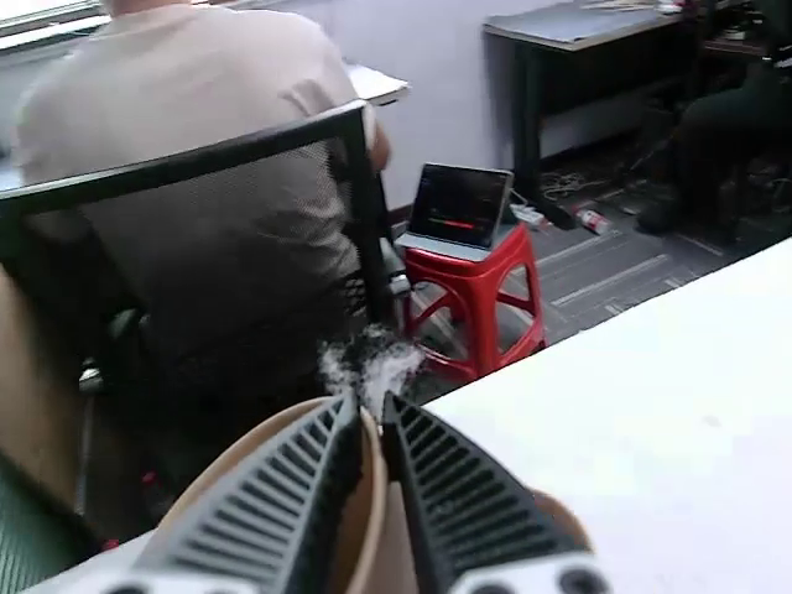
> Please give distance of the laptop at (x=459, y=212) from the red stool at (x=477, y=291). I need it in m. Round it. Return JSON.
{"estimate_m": 0.2}
